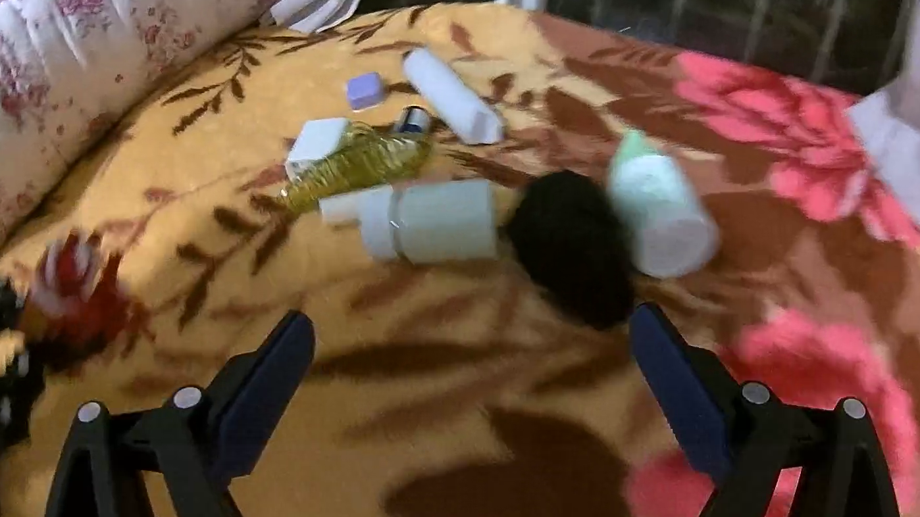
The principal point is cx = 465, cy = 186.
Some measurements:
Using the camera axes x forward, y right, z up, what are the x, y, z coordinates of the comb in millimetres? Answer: 254, -75, 23
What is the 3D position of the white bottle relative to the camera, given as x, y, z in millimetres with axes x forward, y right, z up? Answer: 199, -17, -10
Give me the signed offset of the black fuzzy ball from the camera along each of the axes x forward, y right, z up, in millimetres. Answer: 181, 44, -20
